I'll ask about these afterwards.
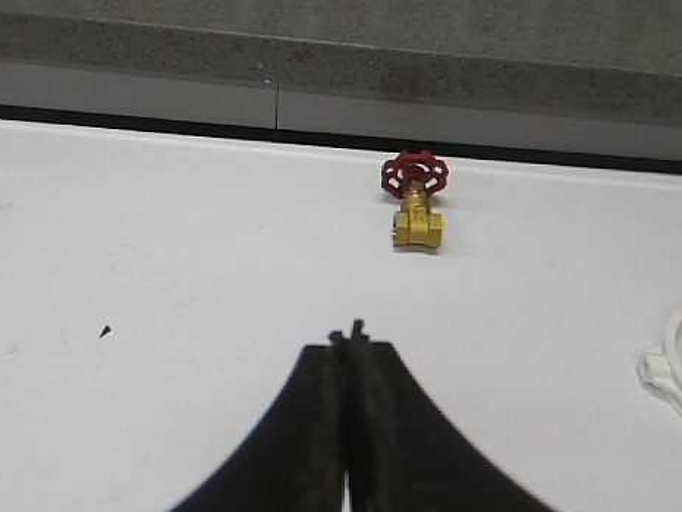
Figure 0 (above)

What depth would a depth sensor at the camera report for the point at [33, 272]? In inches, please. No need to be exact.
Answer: 19 in
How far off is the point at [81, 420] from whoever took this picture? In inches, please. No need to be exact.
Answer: 15 in
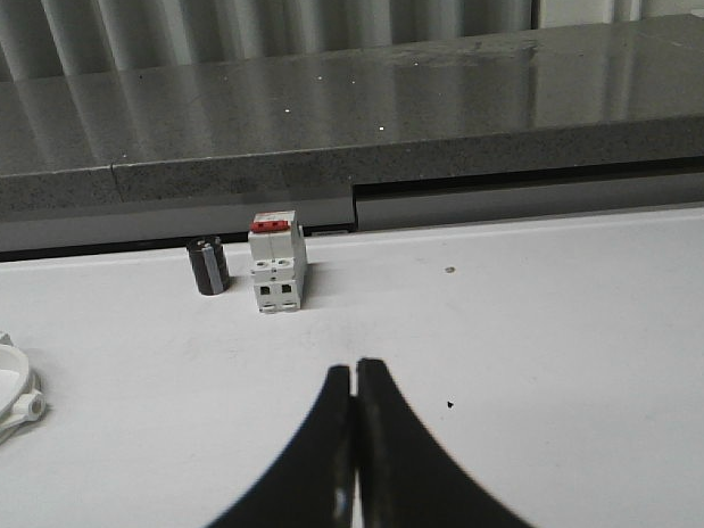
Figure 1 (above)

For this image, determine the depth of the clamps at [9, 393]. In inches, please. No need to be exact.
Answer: 16 in
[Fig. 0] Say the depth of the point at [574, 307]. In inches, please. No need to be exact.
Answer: 19 in
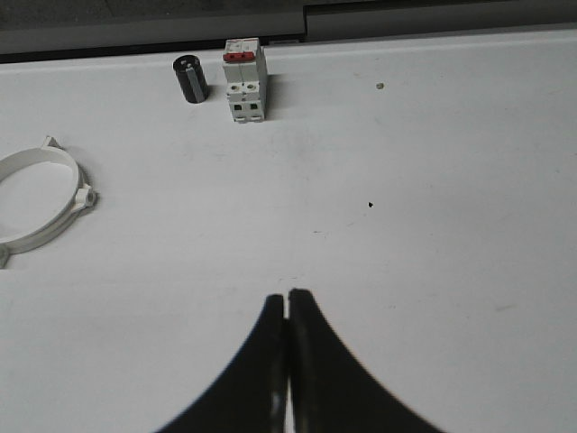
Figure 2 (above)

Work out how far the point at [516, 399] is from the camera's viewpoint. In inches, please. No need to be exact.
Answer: 12 in
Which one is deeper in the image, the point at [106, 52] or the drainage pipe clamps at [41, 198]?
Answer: the point at [106, 52]
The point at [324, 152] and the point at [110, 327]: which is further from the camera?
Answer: the point at [324, 152]
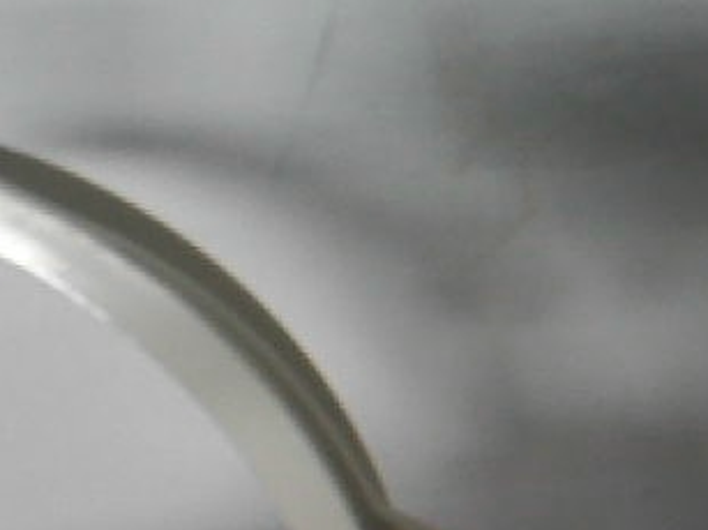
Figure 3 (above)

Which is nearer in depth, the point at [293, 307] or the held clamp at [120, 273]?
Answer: the held clamp at [120, 273]
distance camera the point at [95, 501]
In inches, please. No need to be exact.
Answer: 6 in
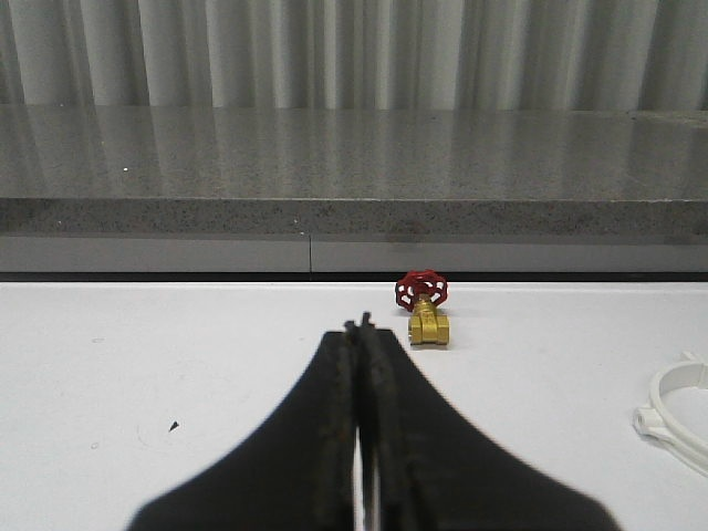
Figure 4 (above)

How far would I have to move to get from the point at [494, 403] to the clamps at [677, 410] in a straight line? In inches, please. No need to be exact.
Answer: 5 in
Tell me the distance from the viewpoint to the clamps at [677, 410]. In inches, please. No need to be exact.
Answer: 16 in
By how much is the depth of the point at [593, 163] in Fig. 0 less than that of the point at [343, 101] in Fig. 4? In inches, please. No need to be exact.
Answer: 18 in
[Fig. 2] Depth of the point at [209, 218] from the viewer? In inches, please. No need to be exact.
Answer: 17 in
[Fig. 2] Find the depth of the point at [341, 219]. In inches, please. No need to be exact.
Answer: 16 in
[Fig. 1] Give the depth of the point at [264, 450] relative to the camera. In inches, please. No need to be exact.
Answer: 13 in
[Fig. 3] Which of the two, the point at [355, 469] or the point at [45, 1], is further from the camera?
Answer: the point at [45, 1]
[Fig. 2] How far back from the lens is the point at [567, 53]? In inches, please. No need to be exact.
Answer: 20 in
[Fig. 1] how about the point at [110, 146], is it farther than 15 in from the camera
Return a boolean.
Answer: true
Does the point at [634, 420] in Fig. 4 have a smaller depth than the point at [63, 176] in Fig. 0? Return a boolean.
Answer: true
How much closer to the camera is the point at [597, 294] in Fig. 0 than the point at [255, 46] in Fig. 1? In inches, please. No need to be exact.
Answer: 21 in
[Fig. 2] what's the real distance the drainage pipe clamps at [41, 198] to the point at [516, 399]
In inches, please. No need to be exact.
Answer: 18 in
